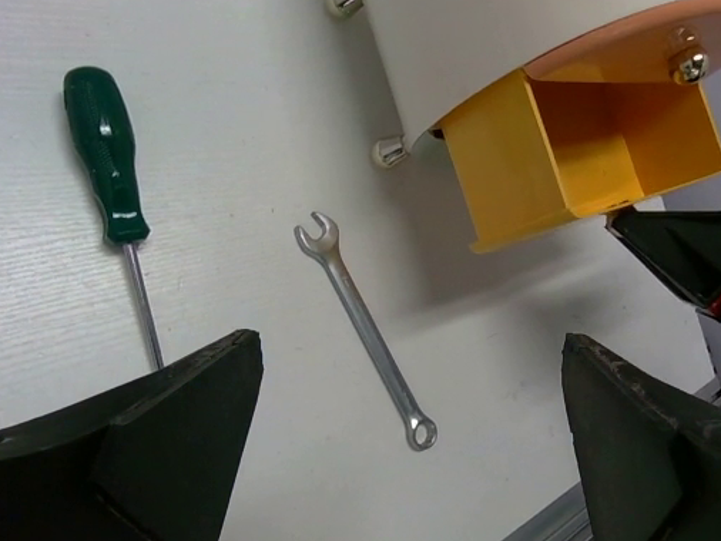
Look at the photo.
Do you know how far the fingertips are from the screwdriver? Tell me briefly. My estimate: 25.6 centimeters.
